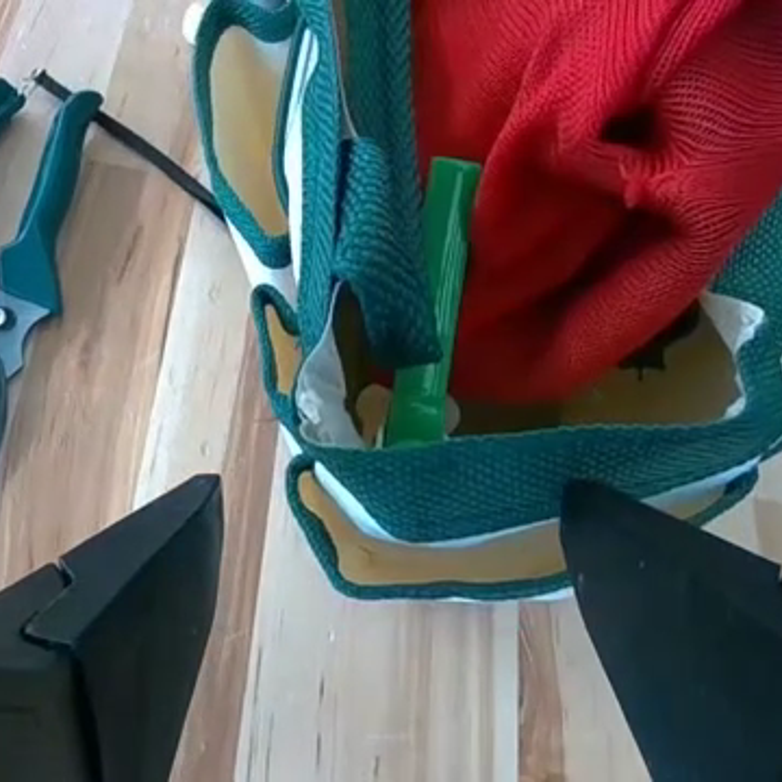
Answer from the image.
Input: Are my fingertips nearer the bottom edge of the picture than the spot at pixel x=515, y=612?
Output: No.
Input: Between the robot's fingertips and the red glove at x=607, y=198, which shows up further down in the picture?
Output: The robot's fingertips are further down in the picture.
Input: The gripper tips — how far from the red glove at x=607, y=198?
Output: Estimated at 2.9 inches.
